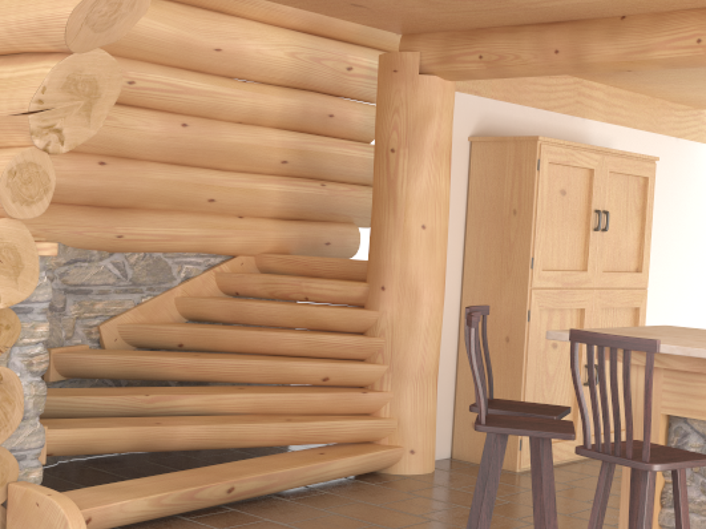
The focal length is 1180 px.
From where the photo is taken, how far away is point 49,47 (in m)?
5.49

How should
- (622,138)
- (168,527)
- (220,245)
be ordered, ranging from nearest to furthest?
(168,527), (220,245), (622,138)

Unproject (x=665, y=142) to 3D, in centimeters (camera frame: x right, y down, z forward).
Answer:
(291, -114, 1125)

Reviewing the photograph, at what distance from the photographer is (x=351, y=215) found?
973 centimetres

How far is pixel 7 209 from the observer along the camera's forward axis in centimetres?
573

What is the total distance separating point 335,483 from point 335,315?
1.20 m

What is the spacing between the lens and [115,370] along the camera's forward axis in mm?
7640

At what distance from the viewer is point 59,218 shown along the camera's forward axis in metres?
7.58

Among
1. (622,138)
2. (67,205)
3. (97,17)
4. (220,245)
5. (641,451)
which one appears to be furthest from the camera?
(622,138)

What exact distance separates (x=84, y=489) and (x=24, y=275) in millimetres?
1210

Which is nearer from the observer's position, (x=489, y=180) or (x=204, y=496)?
(x=204, y=496)

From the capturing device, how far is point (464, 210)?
8858mm

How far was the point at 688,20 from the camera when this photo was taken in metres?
6.90

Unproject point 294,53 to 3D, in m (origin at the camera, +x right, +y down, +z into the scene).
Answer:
(-0.45, -1.60, 8.96)

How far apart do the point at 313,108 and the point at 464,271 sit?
1769 millimetres

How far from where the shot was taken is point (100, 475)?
7484 millimetres

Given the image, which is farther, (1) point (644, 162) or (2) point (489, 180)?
(1) point (644, 162)

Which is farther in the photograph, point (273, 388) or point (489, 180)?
point (489, 180)

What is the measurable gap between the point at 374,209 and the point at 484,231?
92 centimetres

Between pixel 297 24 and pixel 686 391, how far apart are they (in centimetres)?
504

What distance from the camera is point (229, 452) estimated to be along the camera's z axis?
8.53 metres

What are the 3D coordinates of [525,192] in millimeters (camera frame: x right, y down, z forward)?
(1230, -517, 8529)

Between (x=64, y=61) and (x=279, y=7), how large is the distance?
11.8 feet
